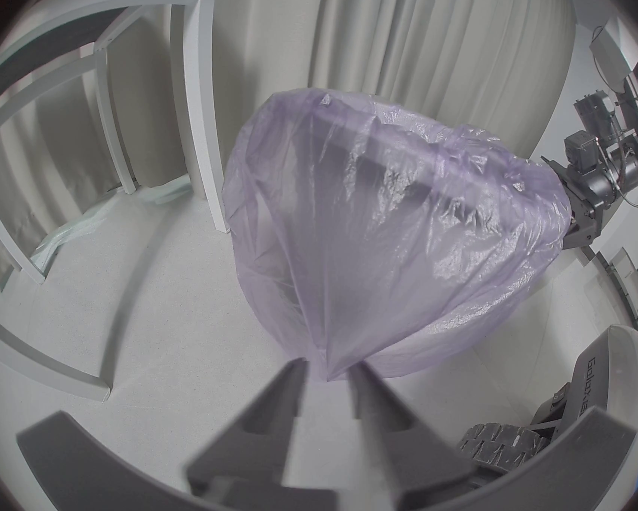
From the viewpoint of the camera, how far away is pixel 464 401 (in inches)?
7.64

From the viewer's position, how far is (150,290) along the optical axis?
248mm

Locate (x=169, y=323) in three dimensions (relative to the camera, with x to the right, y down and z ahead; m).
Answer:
(-0.211, 0.095, 0.224)

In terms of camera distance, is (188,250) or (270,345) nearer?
(270,345)

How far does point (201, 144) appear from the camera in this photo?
0.222 m

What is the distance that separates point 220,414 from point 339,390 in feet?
0.477

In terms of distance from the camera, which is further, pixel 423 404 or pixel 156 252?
pixel 156 252

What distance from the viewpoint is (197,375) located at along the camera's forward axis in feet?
0.623

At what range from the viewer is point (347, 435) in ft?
0.562

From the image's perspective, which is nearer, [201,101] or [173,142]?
[201,101]

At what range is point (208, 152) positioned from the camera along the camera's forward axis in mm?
230

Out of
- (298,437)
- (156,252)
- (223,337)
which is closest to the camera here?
(298,437)

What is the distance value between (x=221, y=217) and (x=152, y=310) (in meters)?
0.190

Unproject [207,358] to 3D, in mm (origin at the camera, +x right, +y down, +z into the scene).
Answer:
(-140, 129, 205)

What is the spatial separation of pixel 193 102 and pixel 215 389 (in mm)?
353

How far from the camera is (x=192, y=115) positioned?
192mm

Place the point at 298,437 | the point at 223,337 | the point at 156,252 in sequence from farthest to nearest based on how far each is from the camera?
the point at 156,252 > the point at 223,337 > the point at 298,437

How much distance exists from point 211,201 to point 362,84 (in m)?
0.402

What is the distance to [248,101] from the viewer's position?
1.115ft

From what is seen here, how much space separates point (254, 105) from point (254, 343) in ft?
1.496

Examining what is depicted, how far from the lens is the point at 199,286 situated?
26.7 centimetres

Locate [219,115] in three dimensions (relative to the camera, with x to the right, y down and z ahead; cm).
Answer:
(-20.7, -28.9, 32.3)

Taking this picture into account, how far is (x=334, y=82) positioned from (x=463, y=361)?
60.2cm
